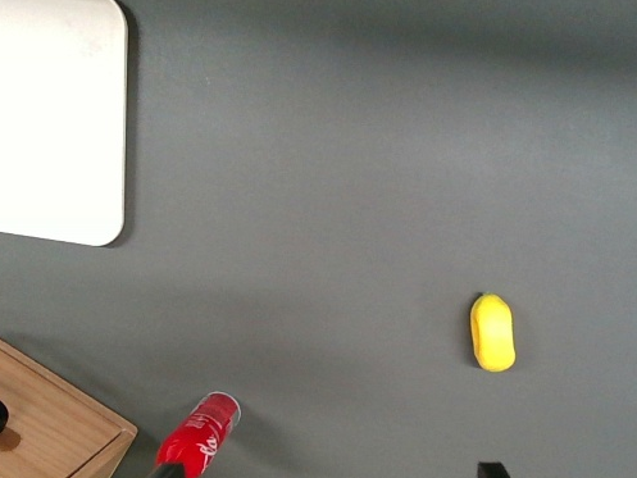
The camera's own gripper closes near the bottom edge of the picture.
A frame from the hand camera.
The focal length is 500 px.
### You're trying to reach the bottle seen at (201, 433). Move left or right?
left

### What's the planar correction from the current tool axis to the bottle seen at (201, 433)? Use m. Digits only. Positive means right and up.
[-0.155, -0.130]

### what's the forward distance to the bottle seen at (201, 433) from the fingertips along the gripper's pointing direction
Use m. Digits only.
0.348

